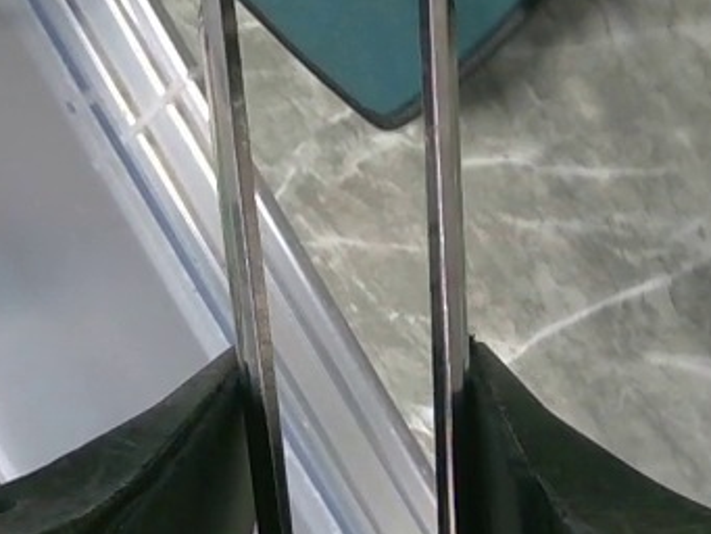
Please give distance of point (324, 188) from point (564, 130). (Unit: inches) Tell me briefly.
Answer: The direct distance between point (324, 188) and point (564, 130) works out to 3.6 inches.
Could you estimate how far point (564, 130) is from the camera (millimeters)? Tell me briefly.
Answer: Measured from the camera, point (564, 130) is 191 millimeters away.
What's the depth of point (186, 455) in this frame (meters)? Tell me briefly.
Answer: From where the picture was taken, point (186, 455) is about 0.095 meters away.
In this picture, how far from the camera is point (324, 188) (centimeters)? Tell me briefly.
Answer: Point (324, 188) sits 26.1 centimeters from the camera.
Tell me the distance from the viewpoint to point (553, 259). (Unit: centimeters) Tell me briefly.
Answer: The z-distance from the camera to point (553, 259) is 21.0 centimeters.
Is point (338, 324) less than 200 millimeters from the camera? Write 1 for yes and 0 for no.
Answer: 0
